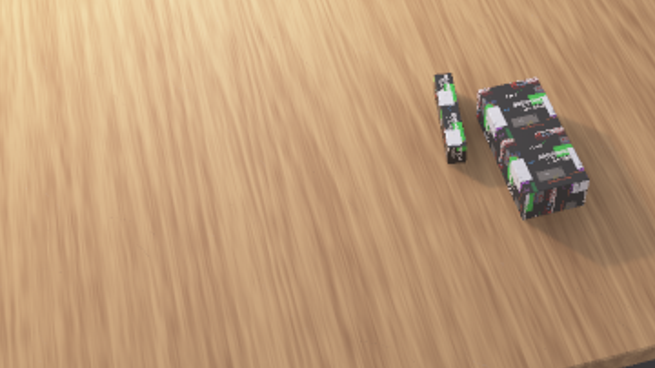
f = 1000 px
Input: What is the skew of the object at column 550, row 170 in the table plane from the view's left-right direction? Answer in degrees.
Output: Approximately 77°
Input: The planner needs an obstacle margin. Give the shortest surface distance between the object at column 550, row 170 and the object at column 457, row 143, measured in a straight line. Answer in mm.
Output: Approximately 22 millimeters
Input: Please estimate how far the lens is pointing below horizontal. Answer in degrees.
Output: Approximately 51°
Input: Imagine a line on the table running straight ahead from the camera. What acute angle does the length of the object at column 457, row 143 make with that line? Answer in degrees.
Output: Approximately 1°
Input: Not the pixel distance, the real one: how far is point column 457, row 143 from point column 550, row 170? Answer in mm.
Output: Approximately 110 millimeters
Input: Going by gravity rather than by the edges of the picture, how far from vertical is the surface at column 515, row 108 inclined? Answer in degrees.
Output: Approximately 90°
